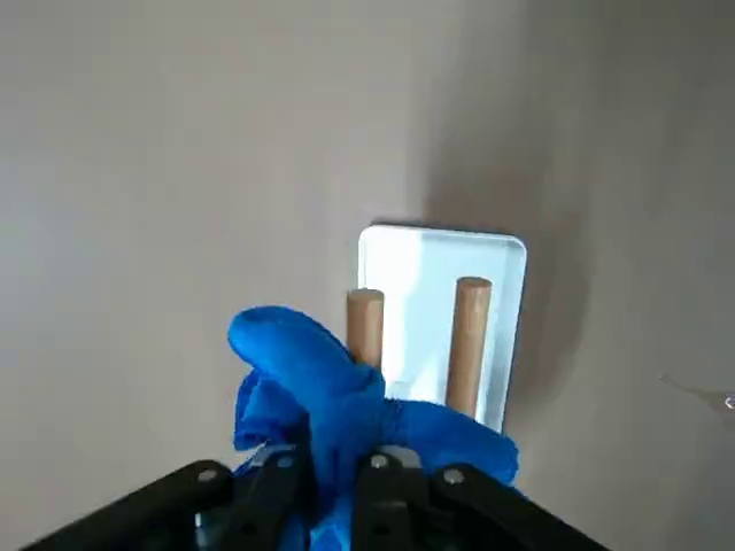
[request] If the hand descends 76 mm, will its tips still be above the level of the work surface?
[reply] yes
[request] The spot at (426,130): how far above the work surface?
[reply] 0 mm
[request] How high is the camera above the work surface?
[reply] 281 mm
